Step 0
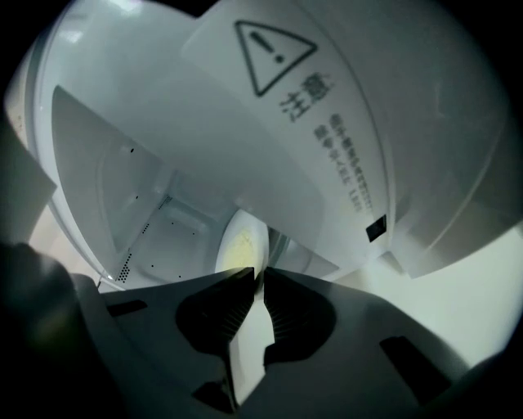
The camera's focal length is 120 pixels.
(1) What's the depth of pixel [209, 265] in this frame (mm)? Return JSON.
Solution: {"answer_mm": 260}
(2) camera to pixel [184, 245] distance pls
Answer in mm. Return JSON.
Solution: {"answer_mm": 296}
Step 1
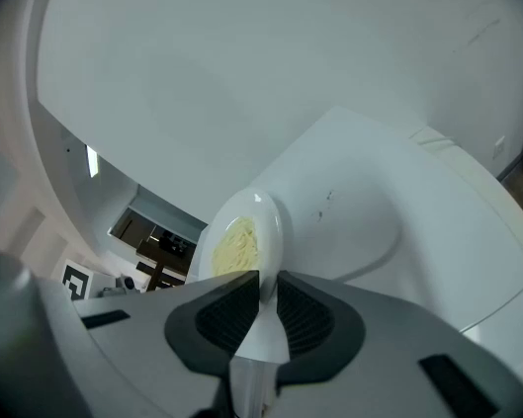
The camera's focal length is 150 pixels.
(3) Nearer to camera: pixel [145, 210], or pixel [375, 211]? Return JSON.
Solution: {"answer": "pixel [375, 211]"}
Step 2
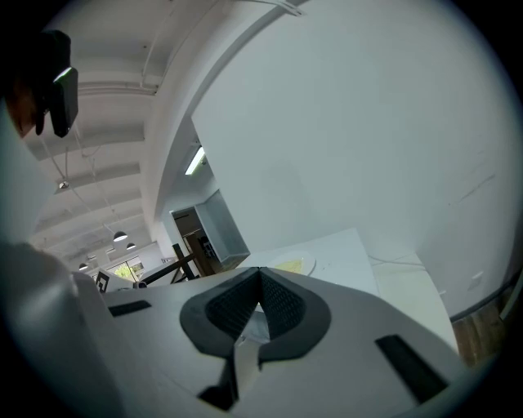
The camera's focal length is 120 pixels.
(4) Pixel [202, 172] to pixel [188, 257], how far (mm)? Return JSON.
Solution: {"answer_mm": 3040}
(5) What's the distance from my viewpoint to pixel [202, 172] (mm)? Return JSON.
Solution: {"answer_mm": 3731}
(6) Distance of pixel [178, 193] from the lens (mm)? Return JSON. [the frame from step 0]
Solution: {"answer_mm": 322}
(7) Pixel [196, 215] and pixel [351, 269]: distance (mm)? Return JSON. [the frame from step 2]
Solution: {"answer_mm": 4979}
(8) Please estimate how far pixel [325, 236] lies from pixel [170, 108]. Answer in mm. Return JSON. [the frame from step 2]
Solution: {"answer_mm": 1687}
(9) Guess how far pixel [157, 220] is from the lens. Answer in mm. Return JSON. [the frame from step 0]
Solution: {"answer_mm": 262}
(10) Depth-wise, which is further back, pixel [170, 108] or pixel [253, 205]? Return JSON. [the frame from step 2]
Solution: {"answer": "pixel [170, 108]"}
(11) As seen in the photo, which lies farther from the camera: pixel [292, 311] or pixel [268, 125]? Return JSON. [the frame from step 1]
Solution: {"answer": "pixel [268, 125]"}
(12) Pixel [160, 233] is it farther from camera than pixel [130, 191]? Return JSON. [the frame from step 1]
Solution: {"answer": true}
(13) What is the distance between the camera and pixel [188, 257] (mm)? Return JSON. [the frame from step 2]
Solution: {"answer_mm": 1530}
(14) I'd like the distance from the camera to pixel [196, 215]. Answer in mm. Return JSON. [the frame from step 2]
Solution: {"answer_mm": 4392}
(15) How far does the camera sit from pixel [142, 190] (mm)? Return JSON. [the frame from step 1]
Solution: {"answer_mm": 3342}
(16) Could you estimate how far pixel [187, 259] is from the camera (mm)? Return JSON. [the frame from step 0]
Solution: {"answer_mm": 276}
